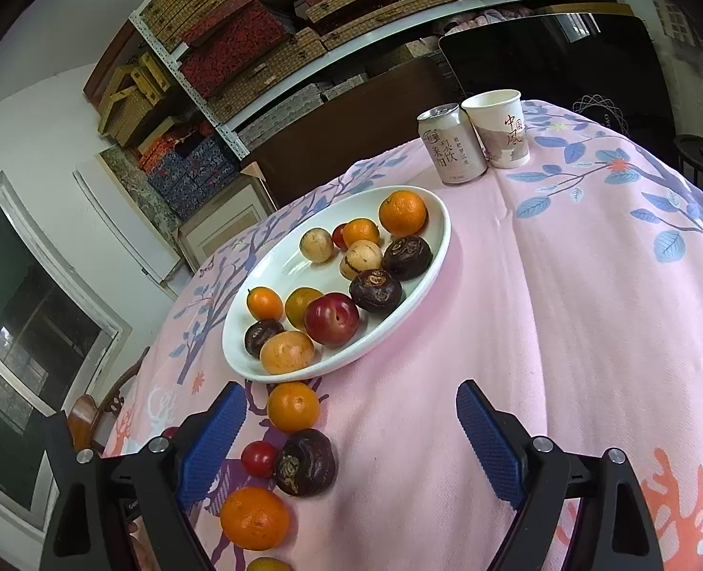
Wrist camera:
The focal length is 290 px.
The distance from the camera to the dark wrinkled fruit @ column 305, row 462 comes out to 151 millimetres.
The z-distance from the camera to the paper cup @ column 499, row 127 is 253 millimetres.
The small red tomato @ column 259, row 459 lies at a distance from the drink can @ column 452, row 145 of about 346 millimetres.
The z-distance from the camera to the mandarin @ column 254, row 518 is 125 millimetres.
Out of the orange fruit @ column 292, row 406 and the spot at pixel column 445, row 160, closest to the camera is the orange fruit @ column 292, row 406.
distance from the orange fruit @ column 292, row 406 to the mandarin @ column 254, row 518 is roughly 80 millimetres
